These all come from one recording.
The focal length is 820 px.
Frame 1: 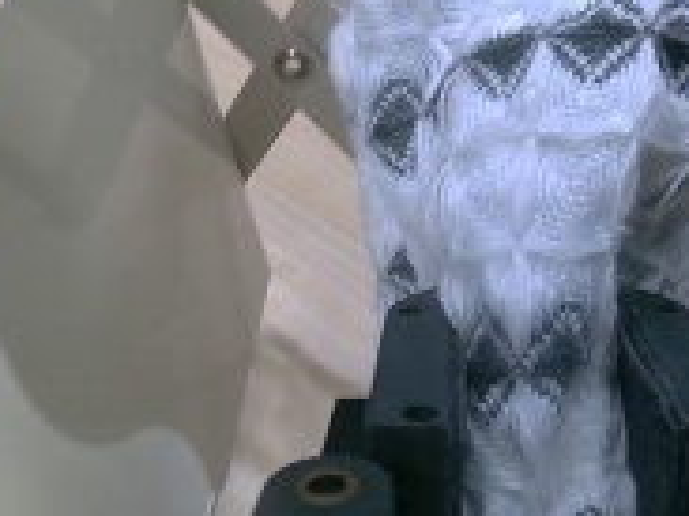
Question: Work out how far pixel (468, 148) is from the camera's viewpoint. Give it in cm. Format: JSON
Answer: {"result_cm": 9.1}

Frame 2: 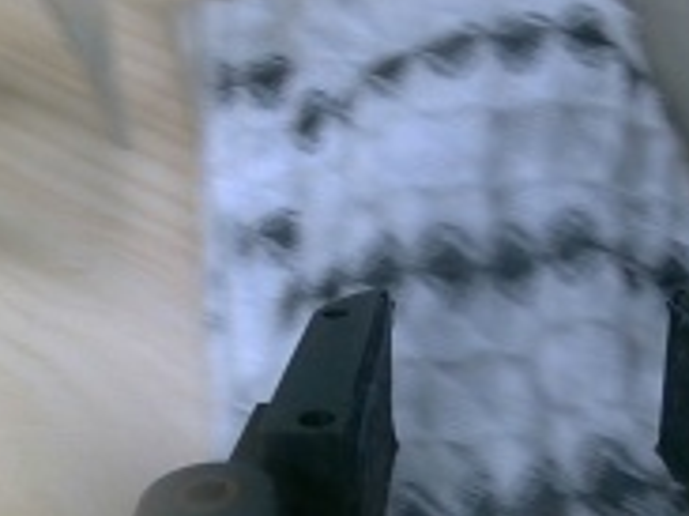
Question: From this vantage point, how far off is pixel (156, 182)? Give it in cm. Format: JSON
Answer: {"result_cm": 17.3}

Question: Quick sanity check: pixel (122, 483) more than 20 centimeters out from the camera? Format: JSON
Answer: {"result": false}

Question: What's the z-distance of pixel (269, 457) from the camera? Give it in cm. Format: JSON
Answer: {"result_cm": 7.3}

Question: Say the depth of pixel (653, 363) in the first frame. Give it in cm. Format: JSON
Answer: {"result_cm": 8.0}

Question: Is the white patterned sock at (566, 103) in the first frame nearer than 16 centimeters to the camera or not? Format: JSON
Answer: {"result": true}

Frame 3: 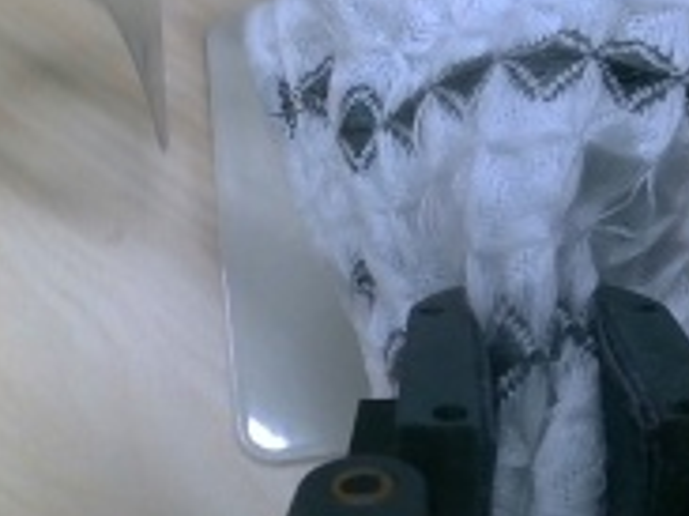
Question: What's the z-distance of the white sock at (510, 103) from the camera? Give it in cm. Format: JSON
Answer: {"result_cm": 9.8}

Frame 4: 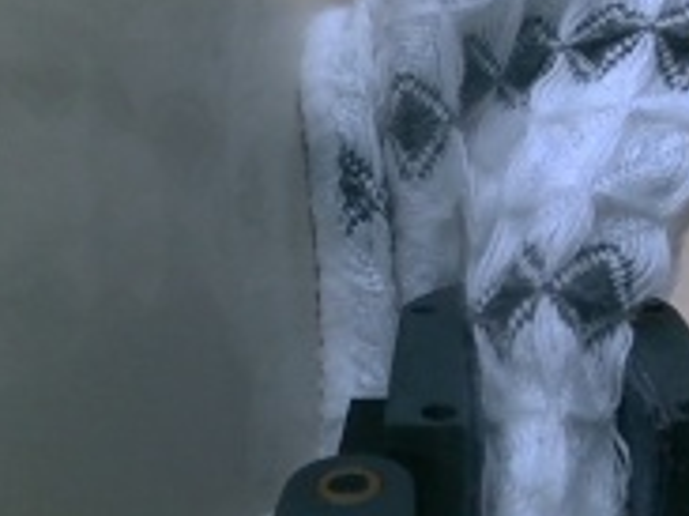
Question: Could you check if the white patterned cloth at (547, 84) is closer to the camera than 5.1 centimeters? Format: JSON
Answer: {"result": false}

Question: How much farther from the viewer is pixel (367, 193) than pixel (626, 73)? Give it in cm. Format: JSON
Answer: {"result_cm": 2.1}

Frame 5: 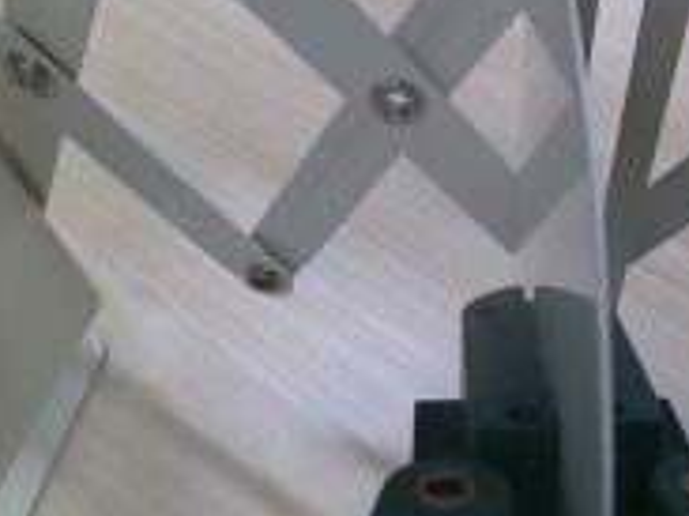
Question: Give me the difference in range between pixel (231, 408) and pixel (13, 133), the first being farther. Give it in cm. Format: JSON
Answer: {"result_cm": 5.1}

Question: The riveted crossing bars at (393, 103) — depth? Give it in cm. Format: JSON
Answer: {"result_cm": 14.2}

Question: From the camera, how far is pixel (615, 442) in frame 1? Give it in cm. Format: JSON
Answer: {"result_cm": 8.4}

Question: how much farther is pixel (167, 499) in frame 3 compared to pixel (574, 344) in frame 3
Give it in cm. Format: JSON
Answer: {"result_cm": 8.6}

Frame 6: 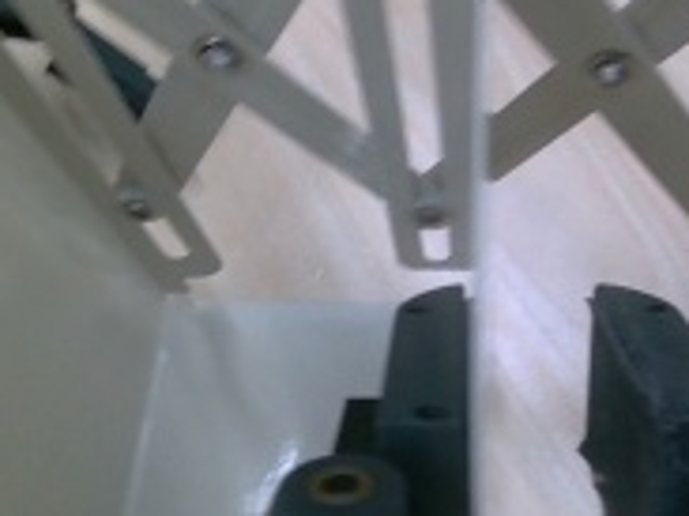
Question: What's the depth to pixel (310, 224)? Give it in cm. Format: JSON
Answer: {"result_cm": 25.0}

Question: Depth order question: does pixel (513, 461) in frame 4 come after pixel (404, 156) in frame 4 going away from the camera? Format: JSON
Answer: {"result": false}

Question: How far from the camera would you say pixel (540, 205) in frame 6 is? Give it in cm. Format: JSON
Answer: {"result_cm": 23.9}

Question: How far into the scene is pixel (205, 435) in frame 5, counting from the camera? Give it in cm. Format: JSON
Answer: {"result_cm": 22.3}

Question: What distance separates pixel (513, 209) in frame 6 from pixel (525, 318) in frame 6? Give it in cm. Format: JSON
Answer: {"result_cm": 3.5}

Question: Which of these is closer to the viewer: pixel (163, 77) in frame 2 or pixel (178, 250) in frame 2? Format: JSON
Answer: {"result": "pixel (178, 250) in frame 2"}

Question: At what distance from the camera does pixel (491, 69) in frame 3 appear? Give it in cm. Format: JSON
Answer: {"result_cm": 10.2}

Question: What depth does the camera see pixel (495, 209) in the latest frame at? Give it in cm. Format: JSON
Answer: {"result_cm": 24.1}

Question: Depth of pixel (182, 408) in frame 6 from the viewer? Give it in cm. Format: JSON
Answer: {"result_cm": 23.3}

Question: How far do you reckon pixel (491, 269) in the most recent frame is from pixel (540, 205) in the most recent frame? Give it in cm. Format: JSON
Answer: {"result_cm": 2.6}

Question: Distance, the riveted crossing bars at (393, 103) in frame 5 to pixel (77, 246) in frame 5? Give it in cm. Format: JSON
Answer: {"result_cm": 15.8}

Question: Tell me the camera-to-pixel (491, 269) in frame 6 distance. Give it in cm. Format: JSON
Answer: {"result_cm": 23.3}

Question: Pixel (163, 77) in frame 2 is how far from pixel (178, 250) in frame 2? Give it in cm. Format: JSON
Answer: {"result_cm": 4.7}

